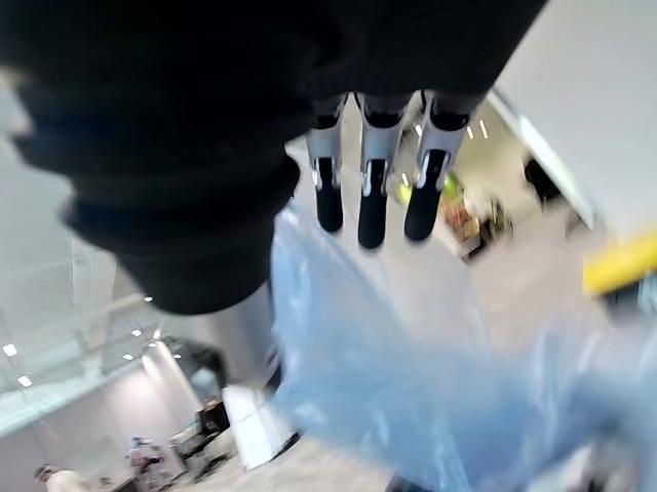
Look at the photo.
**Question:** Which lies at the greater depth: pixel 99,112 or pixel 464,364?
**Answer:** pixel 464,364

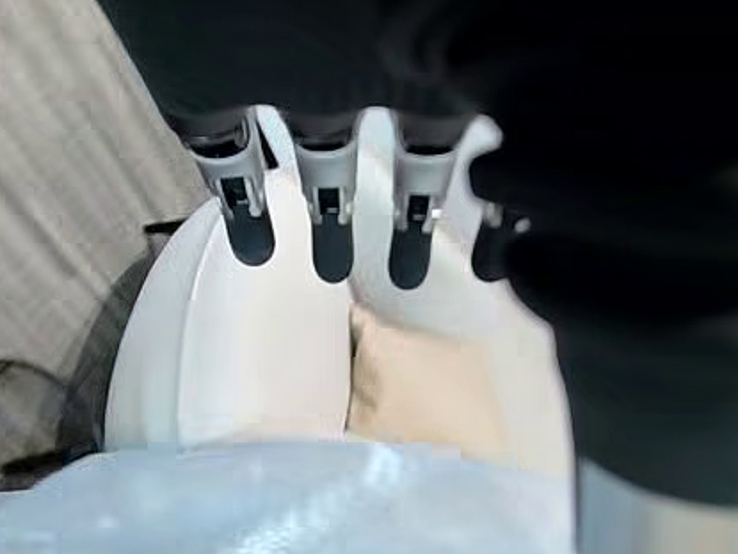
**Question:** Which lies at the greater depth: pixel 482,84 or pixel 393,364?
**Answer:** pixel 393,364

